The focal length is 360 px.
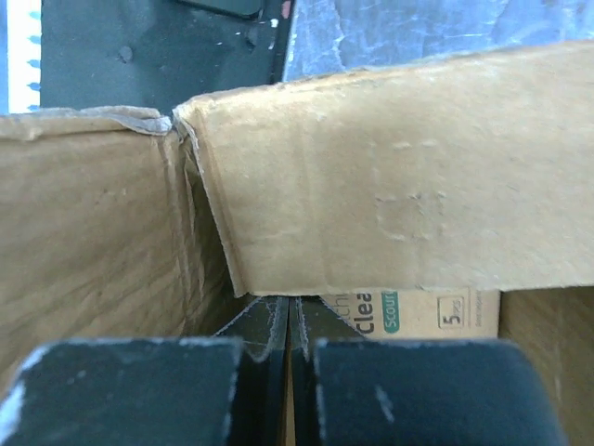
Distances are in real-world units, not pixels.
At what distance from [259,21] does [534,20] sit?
0.178m

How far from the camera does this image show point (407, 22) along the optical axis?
0.215 m

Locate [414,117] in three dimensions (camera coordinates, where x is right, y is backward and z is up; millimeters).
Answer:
(25, -77, 23)

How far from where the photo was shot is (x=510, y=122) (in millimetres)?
75

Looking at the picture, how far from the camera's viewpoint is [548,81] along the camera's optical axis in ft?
0.233

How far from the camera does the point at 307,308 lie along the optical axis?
9.7cm

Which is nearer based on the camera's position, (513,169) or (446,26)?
(513,169)

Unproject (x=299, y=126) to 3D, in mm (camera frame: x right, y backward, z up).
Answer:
(1, -81, 22)

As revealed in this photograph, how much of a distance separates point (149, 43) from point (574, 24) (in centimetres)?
26.7

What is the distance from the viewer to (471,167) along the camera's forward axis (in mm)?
79

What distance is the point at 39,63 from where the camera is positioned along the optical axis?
17.9 centimetres

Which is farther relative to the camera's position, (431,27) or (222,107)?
(431,27)

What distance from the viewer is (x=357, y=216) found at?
88 millimetres

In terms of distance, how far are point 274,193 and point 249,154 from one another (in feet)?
0.036

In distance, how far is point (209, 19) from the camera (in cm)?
19.1

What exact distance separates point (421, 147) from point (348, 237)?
2.7 centimetres
